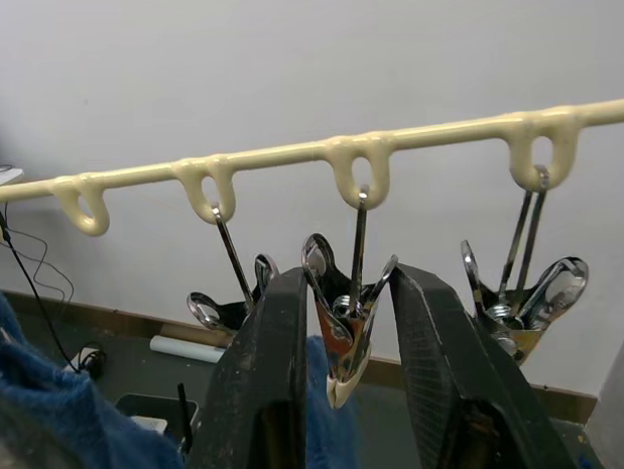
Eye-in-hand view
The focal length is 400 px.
How much extra depth does point [186, 412] have over point [431, 286] in inches?
31.3
Tell me which of point [426, 331] and point [410, 140] sits nearer to the lens.
point [426, 331]
Estimate how far from the lens point [361, 309] is. Use inches.
4.3
Depth reading at point [419, 52] in inches?
24.9
What's the depth to point [301, 343] in inches?
2.8
How far apart, point to point, are point [426, 331] and point [301, 343] in inches?
1.0
Based on this photo, what's the distance between point [186, 412] and point [361, 309] in inches?
35.6
